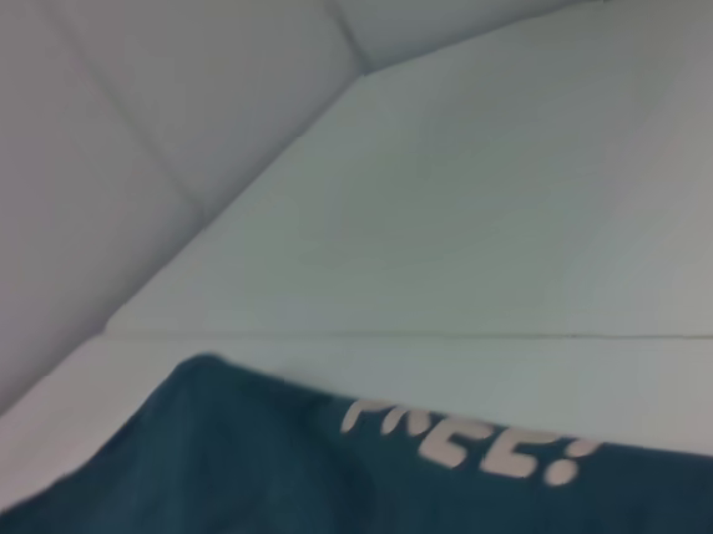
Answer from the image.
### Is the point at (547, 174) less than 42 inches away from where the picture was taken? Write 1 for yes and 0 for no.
1

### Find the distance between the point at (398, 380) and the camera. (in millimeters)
487 millimeters

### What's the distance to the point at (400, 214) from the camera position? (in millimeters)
702 millimeters

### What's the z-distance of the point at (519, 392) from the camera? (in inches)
16.5 inches

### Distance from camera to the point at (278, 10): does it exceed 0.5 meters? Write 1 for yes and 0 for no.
1

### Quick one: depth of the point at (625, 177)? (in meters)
0.554 meters

